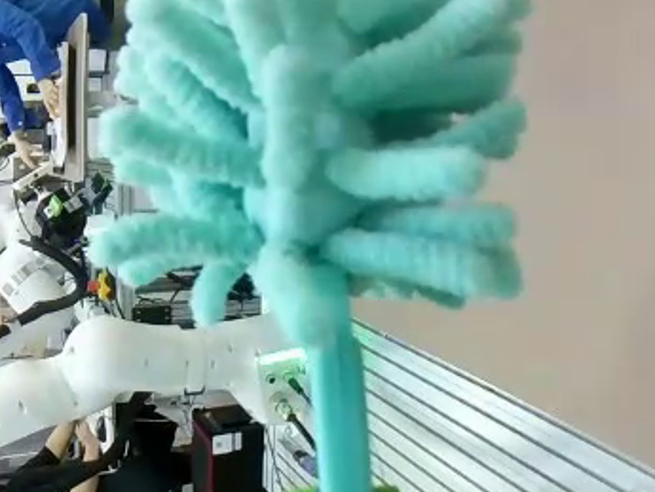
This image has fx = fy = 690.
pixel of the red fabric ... not in frame
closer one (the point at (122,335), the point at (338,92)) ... the point at (338,92)
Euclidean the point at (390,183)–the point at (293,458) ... 111 cm
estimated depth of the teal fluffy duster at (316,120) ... 11 cm
